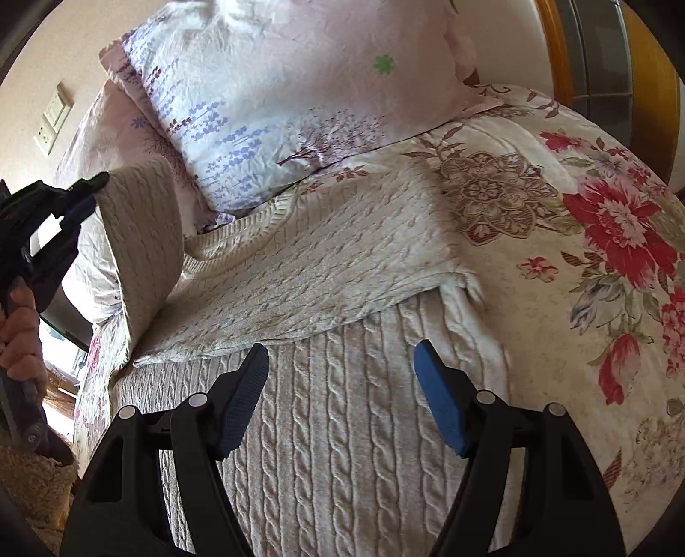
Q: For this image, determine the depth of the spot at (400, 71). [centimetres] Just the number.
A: 21.2
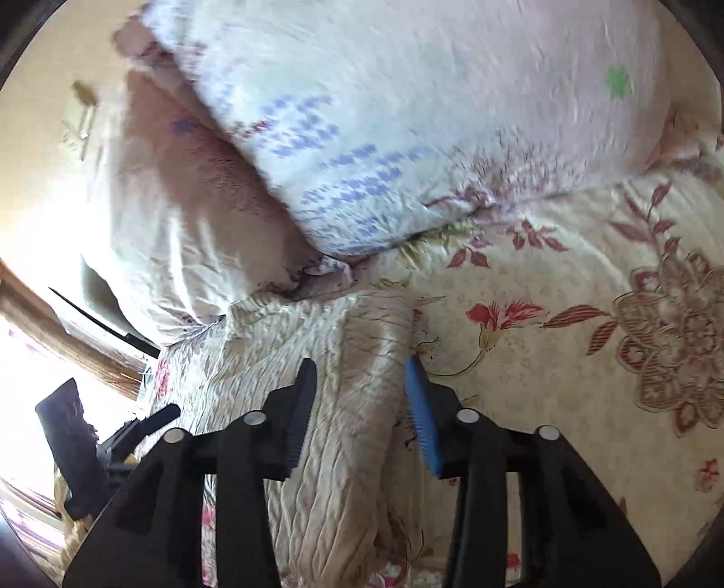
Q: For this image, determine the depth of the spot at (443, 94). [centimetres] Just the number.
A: 11.3
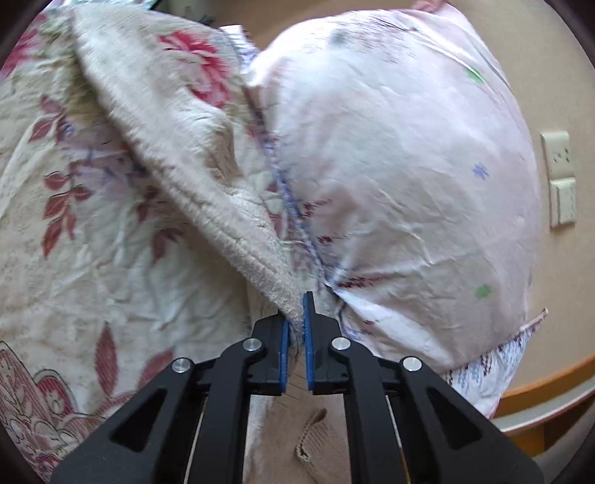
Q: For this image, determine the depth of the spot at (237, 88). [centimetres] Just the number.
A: 19.7
